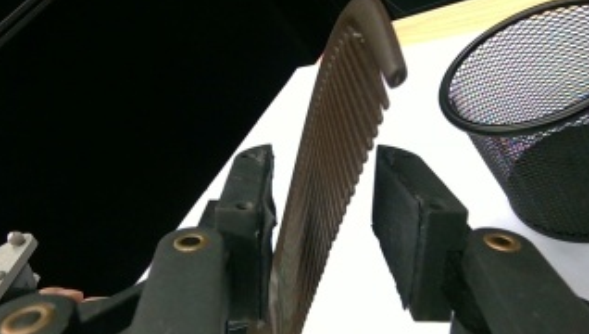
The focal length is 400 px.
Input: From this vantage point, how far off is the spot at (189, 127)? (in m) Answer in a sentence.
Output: The depth of the spot at (189, 127) is 1.328 metres.
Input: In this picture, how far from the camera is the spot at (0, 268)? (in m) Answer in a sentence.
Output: The spot at (0, 268) lies at roughly 0.155 metres from the camera.
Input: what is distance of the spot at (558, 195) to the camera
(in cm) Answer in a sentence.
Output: The spot at (558, 195) sits 19.9 centimetres from the camera.
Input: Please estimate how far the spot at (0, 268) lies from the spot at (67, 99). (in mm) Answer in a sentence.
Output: The spot at (0, 268) and the spot at (67, 99) sit about 1090 millimetres from each other.
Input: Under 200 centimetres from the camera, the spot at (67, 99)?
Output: Yes.
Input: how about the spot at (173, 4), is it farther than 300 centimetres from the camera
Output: No.
